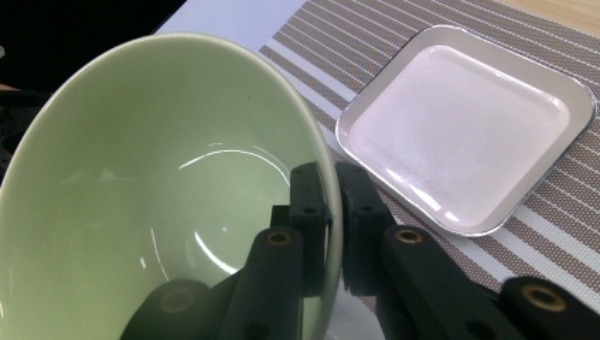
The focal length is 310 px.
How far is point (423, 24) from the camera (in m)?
0.305
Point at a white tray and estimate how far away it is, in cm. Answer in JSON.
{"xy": [467, 116], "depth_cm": 26.0}
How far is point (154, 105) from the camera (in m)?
0.118
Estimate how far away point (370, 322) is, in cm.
23.3
